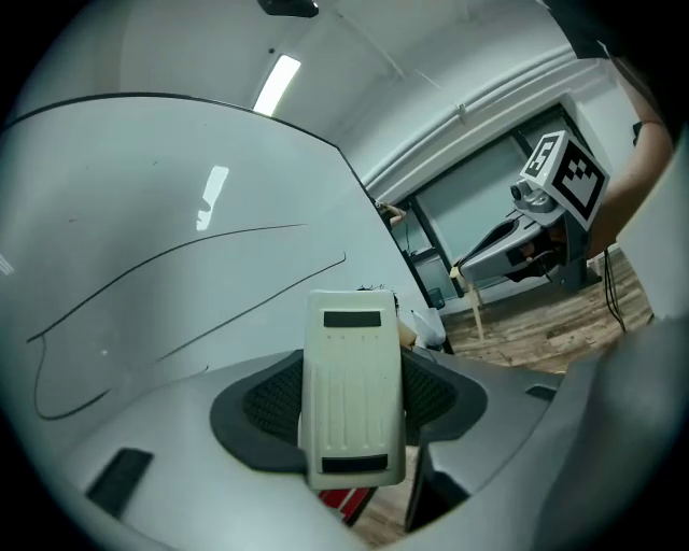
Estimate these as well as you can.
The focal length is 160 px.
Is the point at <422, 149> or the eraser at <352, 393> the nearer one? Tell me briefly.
The eraser at <352, 393>.
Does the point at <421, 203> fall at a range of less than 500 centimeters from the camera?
yes
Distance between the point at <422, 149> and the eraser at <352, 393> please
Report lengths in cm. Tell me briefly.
That's roughly 216.1 centimeters.
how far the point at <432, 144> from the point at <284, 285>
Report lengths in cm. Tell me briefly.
Somewhere around 216.8 centimeters.
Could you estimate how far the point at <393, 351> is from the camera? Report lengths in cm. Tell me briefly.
7.9 centimeters from the camera.
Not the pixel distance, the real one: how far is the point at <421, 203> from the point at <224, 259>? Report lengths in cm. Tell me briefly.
267.8 centimeters
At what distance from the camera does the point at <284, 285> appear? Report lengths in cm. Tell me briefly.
The depth is 23.3 centimeters.
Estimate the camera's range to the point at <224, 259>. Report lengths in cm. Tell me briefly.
Roughly 18.1 centimeters from the viewpoint.
